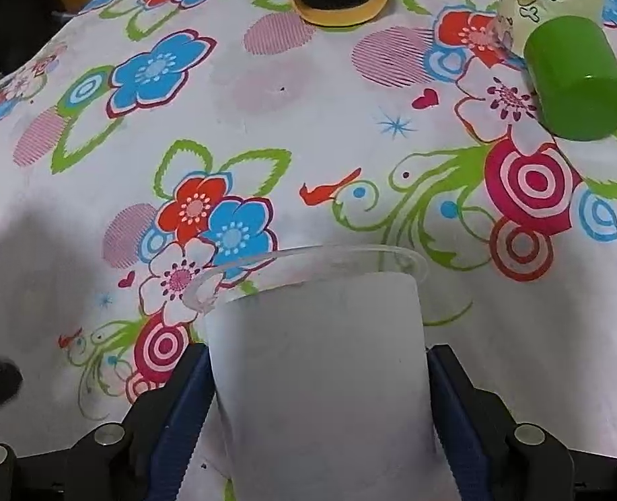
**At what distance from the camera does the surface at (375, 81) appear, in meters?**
0.221 m

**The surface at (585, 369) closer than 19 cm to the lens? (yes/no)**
yes

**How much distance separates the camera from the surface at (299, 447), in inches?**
3.6 in

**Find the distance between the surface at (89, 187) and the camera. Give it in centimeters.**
22.6 cm

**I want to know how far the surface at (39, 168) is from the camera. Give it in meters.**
0.248 m

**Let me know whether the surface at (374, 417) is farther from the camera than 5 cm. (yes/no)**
yes

